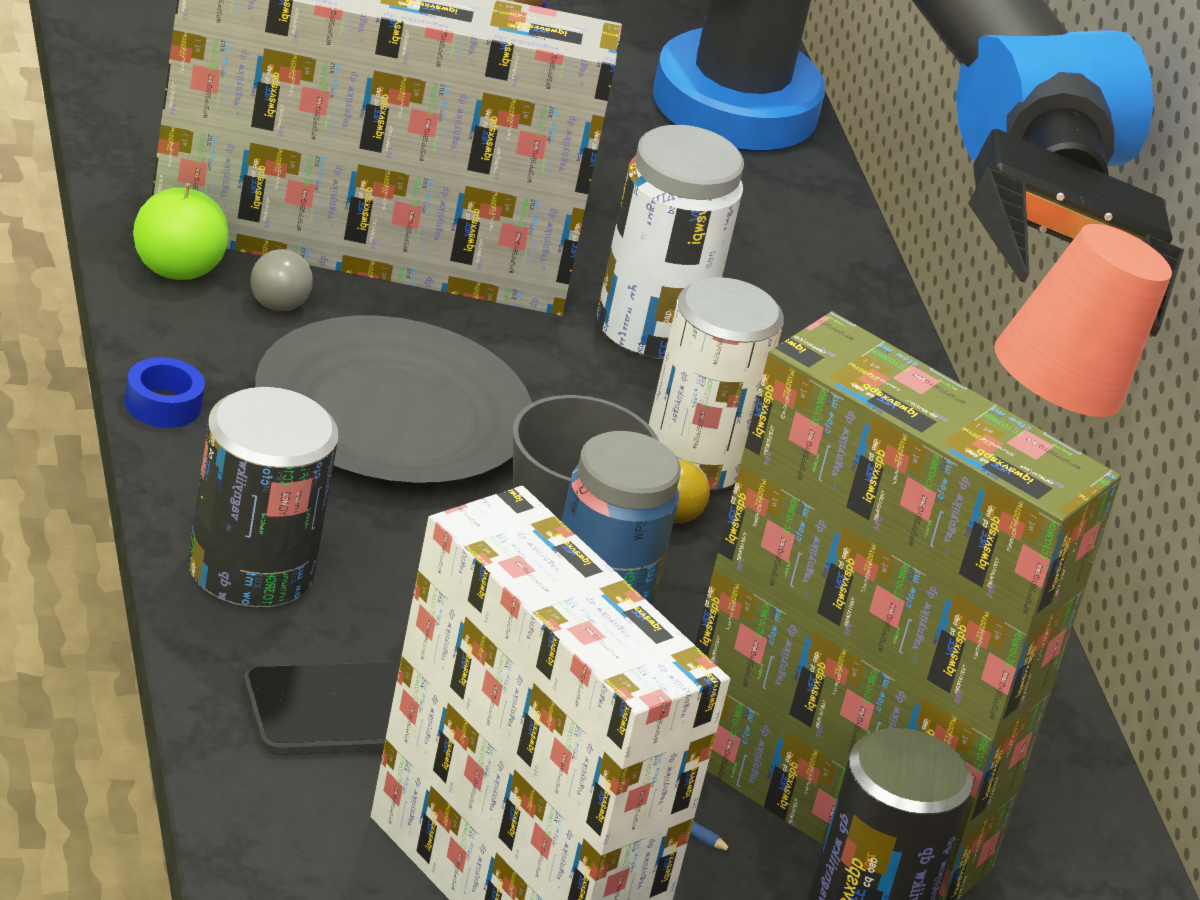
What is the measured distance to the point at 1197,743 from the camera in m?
2.525

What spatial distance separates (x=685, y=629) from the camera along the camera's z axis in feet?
7.283

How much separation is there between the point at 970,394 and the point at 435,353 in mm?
512

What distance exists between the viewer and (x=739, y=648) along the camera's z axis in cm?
206.5

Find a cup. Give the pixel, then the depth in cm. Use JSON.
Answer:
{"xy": [1087, 322], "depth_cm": 223.6}

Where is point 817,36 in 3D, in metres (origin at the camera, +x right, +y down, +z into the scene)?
(0.193, -0.368, 3.331)

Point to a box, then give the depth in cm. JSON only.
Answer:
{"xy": [541, 718], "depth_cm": 188.3}

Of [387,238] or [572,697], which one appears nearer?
[572,697]

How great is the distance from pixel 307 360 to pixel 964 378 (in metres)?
0.770

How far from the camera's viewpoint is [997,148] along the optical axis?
2.392m

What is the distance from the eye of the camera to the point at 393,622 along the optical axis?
2.176 m

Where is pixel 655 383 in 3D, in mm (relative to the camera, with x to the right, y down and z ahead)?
(36, -43, 2421)

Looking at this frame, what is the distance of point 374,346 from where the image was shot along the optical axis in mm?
2379

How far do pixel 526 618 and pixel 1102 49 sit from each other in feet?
2.752

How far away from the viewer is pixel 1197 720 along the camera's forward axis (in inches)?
99.46

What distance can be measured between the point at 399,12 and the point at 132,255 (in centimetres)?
24.3

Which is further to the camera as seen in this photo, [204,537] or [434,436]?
[434,436]

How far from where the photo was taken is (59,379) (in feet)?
11.101

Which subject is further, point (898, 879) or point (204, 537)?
point (204, 537)
